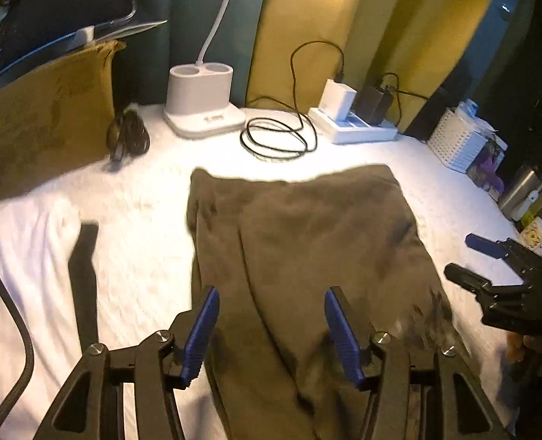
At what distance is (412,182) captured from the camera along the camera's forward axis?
1.071 ft

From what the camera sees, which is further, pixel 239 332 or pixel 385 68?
pixel 385 68

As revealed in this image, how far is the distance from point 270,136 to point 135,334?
27.6cm

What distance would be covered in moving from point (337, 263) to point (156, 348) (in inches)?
5.48

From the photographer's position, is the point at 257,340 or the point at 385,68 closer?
the point at 257,340

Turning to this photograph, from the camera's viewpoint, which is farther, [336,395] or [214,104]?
[214,104]

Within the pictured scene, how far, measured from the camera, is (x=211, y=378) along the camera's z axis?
0.12 metres

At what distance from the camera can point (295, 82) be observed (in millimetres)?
323

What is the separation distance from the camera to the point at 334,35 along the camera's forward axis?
243 mm

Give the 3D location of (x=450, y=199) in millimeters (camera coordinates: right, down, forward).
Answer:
(324, -42, 331)

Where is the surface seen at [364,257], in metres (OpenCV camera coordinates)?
(0.076, 0.030, 0.177)

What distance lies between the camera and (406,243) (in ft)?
0.62

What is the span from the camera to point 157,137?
254mm

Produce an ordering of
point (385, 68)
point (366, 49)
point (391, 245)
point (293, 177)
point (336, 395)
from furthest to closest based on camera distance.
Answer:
point (385, 68)
point (366, 49)
point (293, 177)
point (391, 245)
point (336, 395)

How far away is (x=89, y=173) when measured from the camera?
0.19 metres

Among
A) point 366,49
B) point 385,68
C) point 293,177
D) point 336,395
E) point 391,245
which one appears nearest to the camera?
point 336,395

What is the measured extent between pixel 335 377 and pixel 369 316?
0.05 metres

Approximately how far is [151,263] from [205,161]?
0.427ft

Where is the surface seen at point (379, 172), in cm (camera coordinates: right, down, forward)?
(10.9, -4.9, 21.5)

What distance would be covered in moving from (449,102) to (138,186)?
1.922ft

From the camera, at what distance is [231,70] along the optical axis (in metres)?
0.28

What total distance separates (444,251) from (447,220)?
77 mm

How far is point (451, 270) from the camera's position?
0.564 feet
